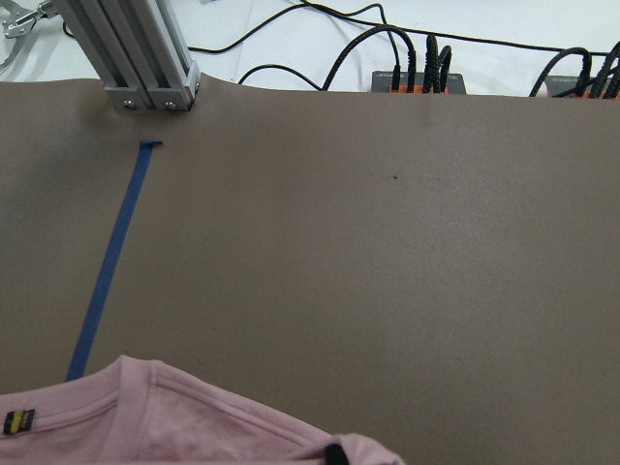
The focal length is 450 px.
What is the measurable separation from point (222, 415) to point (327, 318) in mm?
81

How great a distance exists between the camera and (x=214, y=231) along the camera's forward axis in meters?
0.30

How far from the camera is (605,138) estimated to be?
32.0 cm

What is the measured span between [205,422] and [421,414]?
0.12 metres

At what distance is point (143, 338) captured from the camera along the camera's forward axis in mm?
274

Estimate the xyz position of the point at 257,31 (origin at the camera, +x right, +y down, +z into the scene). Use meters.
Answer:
(-0.066, -0.243, 0.546)

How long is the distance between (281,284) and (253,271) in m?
0.02

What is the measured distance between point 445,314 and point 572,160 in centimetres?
14.9

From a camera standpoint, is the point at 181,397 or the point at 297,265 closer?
the point at 181,397

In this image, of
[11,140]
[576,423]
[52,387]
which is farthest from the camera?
[11,140]

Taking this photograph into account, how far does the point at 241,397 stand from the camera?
0.835 ft

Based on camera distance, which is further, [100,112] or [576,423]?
[100,112]

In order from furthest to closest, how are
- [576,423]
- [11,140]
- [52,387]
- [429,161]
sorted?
[11,140], [429,161], [52,387], [576,423]

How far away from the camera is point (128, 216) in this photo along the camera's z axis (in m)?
0.31

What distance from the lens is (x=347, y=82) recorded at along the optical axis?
0.50m

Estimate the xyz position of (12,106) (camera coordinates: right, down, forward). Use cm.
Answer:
(-24.7, -10.3, 36.9)

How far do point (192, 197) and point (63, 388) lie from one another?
14.3 centimetres

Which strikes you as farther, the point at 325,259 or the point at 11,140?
the point at 11,140

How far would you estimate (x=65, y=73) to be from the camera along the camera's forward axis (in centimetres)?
53.3

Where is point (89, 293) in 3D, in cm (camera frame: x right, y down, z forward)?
(-14.4, 4.0, 29.0)

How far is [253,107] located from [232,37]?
24.2 centimetres

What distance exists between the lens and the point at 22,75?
0.53m

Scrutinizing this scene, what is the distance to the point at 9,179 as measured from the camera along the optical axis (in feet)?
1.10
